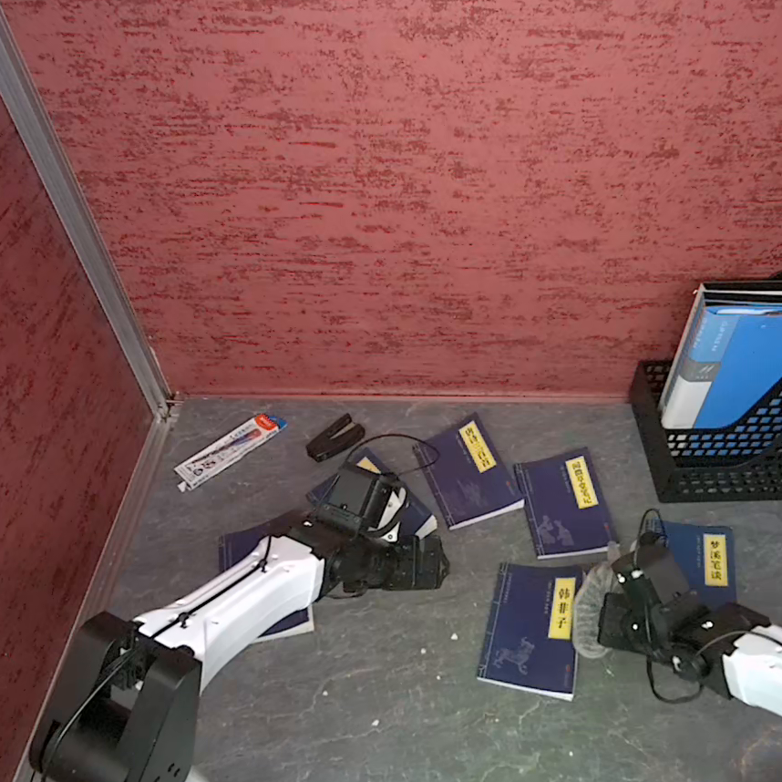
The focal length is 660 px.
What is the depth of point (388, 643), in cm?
93.3
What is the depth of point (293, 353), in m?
1.184
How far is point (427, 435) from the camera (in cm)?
117.3
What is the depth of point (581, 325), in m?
1.124
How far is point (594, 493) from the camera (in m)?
1.073
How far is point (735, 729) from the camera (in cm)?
86.6
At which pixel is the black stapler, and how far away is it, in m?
(347, 431), 1.159 m
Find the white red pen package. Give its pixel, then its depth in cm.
(254, 430), 116.7 cm
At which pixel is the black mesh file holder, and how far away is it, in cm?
(755, 442), 109.9 cm
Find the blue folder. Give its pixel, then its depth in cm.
(726, 359), 95.8 cm
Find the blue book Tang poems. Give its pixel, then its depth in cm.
(472, 485), 109.9 cm
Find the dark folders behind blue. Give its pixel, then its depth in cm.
(717, 292), 95.4 cm
